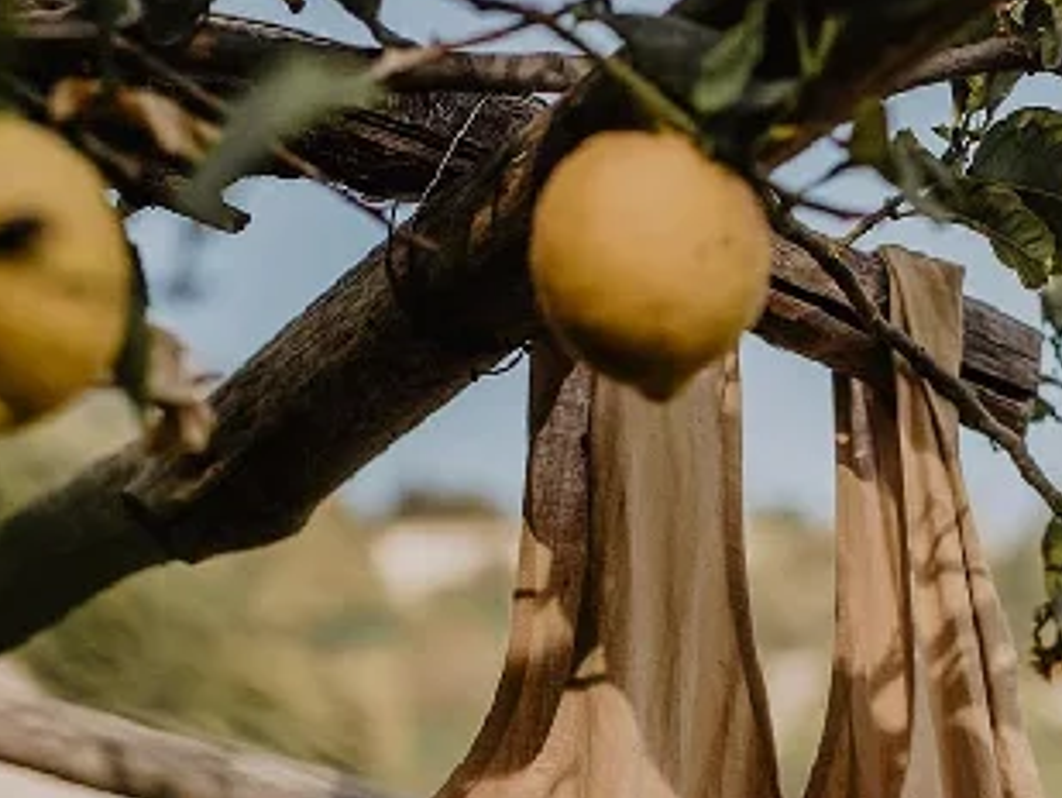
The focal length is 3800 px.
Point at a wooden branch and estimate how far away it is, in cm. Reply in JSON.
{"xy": [506, 118], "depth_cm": 139.9}
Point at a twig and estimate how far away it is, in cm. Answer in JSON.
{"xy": [1005, 441], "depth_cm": 157.2}
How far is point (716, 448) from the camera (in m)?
1.61
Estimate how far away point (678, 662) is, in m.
1.57
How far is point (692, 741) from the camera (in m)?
1.56
